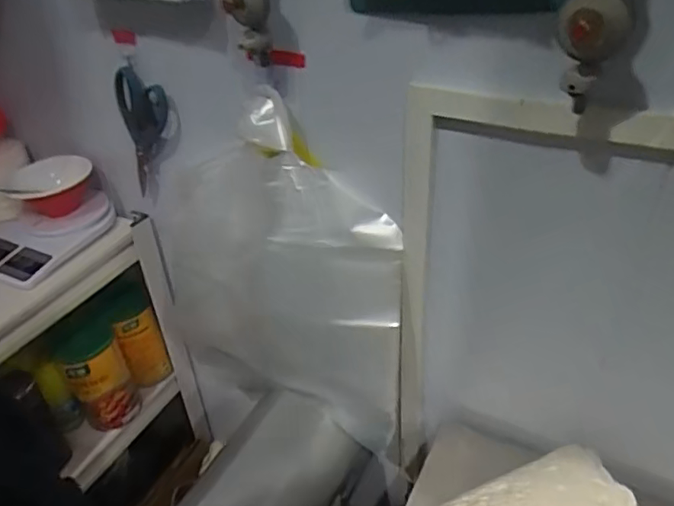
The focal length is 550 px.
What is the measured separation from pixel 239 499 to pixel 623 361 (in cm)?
57.9

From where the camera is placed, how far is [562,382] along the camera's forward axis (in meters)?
0.78

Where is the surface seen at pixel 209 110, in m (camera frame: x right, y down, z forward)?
(-0.186, -0.208, 0.807)

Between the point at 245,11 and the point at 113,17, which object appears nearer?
the point at 245,11

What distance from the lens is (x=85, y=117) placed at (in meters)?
0.88

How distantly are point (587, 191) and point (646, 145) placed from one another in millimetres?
82

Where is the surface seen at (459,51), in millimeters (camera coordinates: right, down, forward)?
(131, -216, 593)

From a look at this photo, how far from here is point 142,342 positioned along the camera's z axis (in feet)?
3.56

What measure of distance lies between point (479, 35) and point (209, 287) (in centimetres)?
50.5

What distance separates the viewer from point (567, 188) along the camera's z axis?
1.945 ft

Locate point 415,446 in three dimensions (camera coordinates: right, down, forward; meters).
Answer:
(0.127, 0.315, 0.898)

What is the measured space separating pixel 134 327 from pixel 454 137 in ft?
2.39

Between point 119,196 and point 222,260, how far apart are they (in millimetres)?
299

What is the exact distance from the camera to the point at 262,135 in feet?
2.30

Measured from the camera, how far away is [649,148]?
513mm

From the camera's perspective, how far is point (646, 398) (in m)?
0.76

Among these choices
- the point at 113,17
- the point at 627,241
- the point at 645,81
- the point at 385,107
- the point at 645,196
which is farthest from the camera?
the point at 113,17

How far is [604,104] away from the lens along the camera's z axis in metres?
0.49

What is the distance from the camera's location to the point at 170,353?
1.13 m

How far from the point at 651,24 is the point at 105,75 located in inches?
27.69

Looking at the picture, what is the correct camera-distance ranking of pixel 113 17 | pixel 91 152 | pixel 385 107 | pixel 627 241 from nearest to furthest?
pixel 627 241, pixel 385 107, pixel 113 17, pixel 91 152

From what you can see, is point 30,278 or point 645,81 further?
point 30,278

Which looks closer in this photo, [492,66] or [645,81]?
[645,81]
